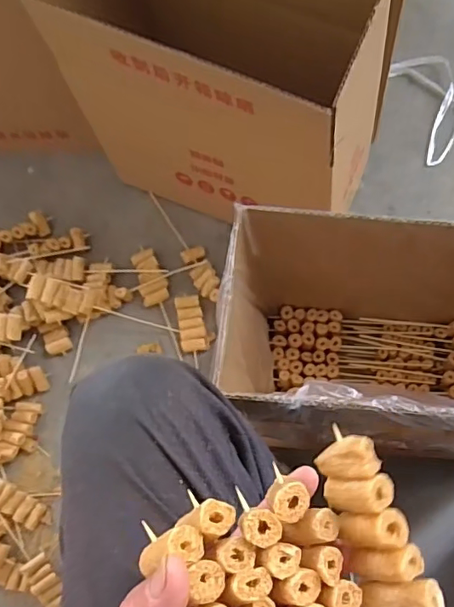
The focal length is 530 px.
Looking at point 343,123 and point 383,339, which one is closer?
point 343,123

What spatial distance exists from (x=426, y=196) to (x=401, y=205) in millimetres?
43

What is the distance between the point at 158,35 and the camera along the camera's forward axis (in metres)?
0.898

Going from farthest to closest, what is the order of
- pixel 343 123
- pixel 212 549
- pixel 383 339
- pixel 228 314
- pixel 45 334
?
pixel 45 334 → pixel 383 339 → pixel 343 123 → pixel 228 314 → pixel 212 549

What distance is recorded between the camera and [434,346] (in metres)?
0.732

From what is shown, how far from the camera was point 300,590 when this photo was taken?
0.221m

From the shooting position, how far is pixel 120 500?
1.106 feet

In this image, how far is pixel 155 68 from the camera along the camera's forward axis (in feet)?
2.230

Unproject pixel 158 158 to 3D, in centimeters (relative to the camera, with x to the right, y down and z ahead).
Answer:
(-9.3, -20.4, 87.7)

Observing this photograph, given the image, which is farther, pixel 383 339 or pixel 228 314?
pixel 383 339

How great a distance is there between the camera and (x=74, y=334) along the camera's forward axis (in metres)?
0.890

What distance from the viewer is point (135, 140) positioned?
859 millimetres

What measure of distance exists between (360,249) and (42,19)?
439 millimetres

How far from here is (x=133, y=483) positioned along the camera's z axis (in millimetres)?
339

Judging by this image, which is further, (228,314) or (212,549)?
(228,314)

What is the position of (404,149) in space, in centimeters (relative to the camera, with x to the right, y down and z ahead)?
(30.7, -25.4, 93.1)

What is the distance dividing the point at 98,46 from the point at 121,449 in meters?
0.530

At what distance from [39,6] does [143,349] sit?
42.8 centimetres

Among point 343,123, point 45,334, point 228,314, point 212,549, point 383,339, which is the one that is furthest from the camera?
point 45,334

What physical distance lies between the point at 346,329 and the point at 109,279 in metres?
0.388

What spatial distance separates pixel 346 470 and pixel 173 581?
0.303 ft

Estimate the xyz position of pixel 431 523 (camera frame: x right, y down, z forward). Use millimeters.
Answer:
(295, 316, 689)

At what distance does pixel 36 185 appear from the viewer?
1029 millimetres
